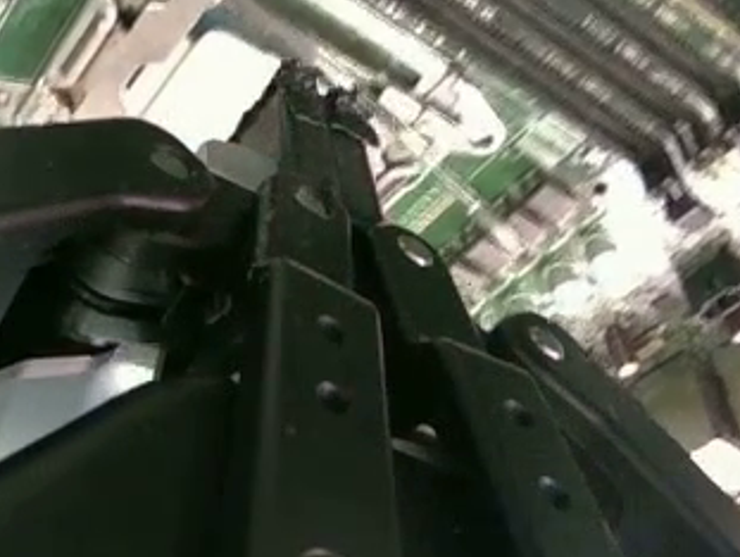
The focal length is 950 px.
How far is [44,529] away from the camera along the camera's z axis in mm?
65

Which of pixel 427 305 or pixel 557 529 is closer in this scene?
pixel 557 529

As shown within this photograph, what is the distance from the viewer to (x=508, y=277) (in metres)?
0.24

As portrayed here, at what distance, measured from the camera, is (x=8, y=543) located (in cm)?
6.2

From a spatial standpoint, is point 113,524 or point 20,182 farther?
point 20,182

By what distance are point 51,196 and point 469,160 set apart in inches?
5.47

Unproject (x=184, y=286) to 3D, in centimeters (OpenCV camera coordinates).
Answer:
(-2.2, 0.1, 11.0)

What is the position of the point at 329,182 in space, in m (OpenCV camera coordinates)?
(-0.006, -0.014, 0.138)

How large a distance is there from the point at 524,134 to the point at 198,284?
121 mm

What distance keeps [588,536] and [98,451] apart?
0.04 meters

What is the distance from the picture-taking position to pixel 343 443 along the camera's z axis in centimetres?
7.9

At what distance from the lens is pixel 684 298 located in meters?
0.25

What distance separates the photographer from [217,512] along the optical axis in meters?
0.07

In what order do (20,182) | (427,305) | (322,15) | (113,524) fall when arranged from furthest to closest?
(322,15)
(427,305)
(20,182)
(113,524)

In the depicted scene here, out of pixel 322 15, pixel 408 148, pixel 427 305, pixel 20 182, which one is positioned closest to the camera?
pixel 20 182

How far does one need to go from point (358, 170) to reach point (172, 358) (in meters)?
0.05

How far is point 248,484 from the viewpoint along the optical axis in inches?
2.81

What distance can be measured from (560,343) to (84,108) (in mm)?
121

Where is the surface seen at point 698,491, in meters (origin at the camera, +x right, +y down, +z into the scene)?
(0.034, 0.022, 0.108)

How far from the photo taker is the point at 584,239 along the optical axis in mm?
235

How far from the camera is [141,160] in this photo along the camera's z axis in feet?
0.35

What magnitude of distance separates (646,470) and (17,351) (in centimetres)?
6.8
